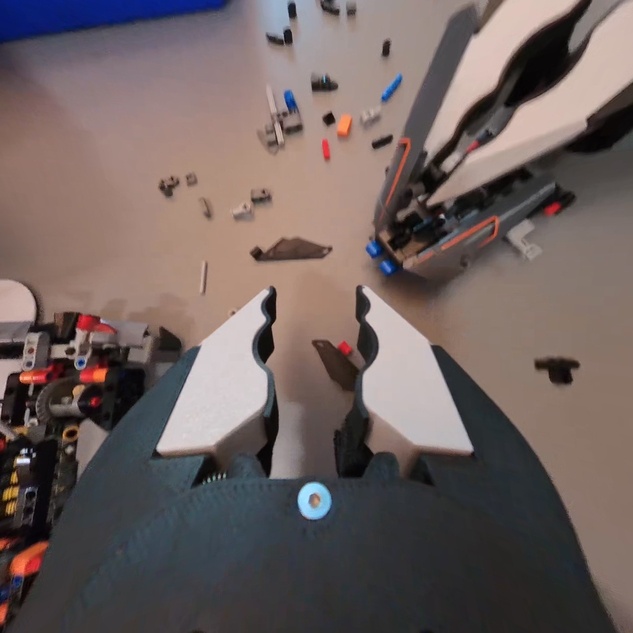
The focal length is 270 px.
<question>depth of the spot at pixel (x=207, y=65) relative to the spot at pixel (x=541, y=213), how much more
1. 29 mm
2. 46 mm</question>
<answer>2</answer>
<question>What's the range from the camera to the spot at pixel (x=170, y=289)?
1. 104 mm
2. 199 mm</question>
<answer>2</answer>
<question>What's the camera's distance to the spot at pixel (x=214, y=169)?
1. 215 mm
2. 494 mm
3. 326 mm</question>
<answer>1</answer>
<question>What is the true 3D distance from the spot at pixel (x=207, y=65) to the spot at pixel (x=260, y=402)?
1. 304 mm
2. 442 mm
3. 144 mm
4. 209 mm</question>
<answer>1</answer>
